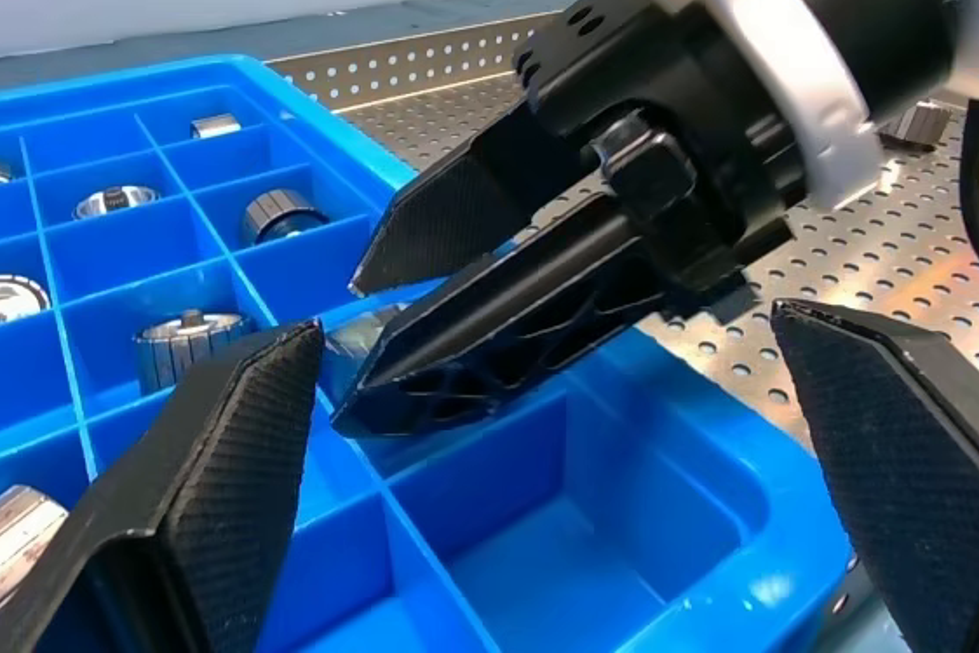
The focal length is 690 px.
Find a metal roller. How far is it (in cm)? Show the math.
Position in the image: (166, 347)
Edge pixels: (138, 367), (242, 315)
Size in the image = √((242 − 138)² + (367 − 315)²) = 116 px
Real size ≈ 3.2 cm
Distance from the camera = focal length × real size / size in the image = 690 × 3.2 / 116 = 19.0 cm
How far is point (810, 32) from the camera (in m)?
0.12
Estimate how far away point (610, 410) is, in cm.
15.8
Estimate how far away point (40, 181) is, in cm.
24.9
